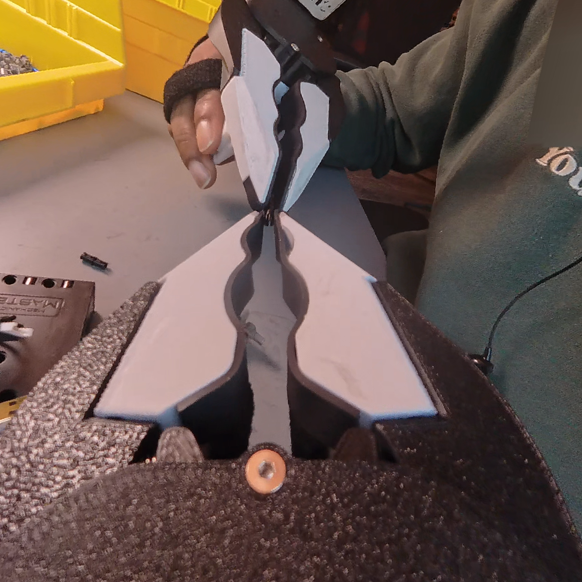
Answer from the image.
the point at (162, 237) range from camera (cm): 24.7
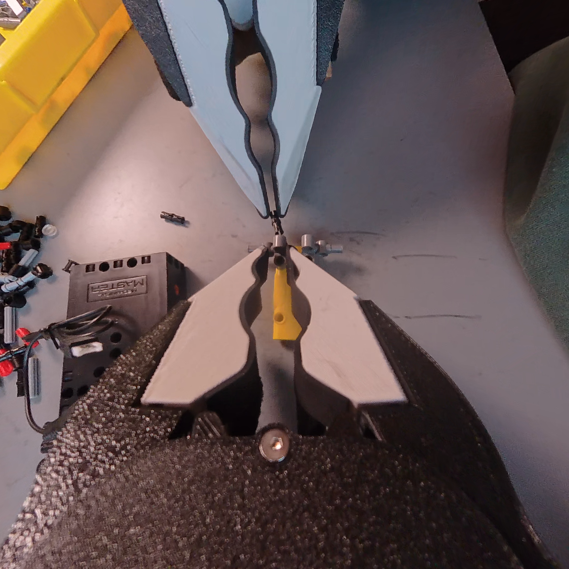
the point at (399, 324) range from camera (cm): 15.5
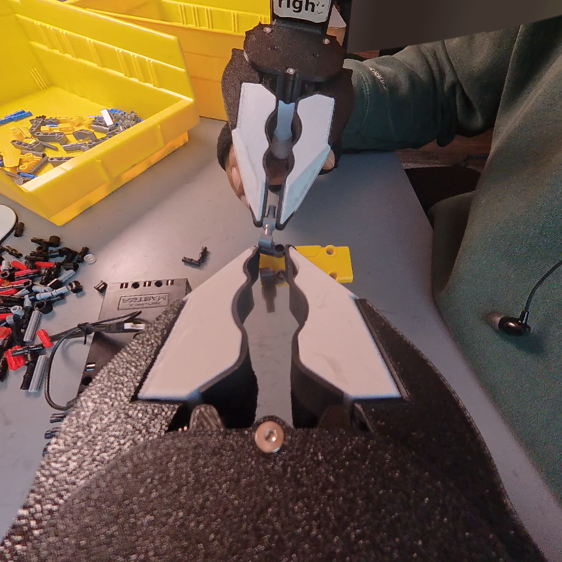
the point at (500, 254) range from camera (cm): 17.6
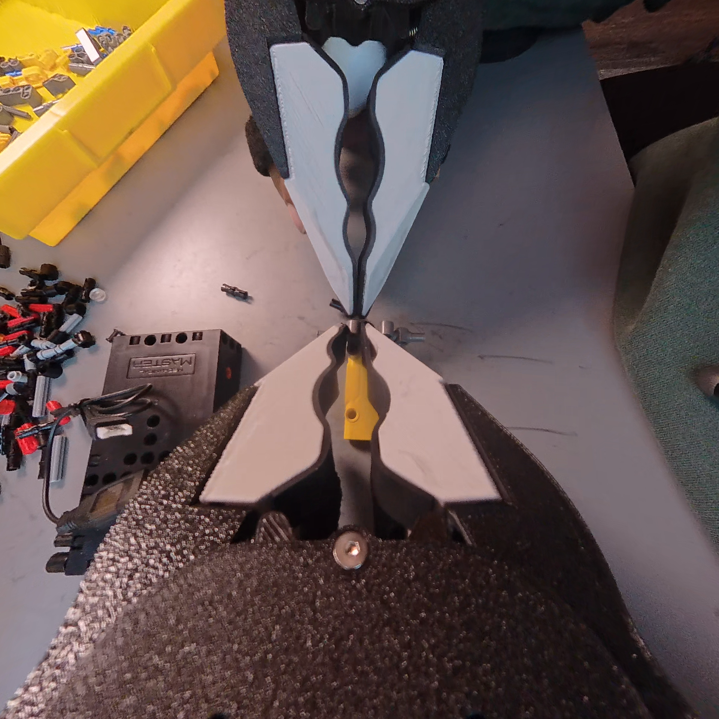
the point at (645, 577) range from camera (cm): 12.9
